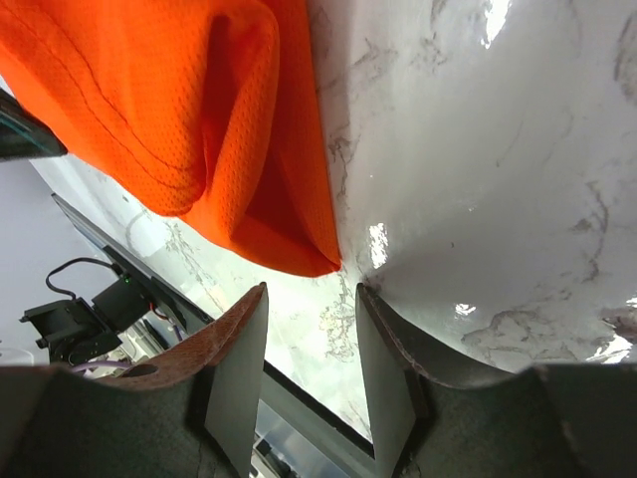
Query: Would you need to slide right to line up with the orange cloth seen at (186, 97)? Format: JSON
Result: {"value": false}
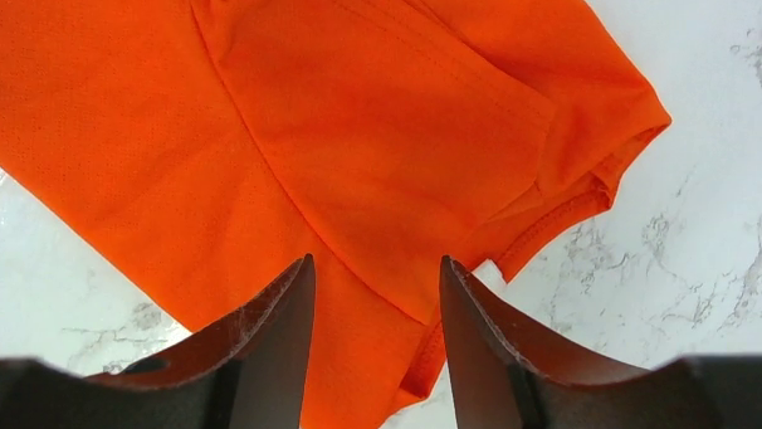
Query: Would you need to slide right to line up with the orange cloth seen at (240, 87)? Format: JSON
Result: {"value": false}
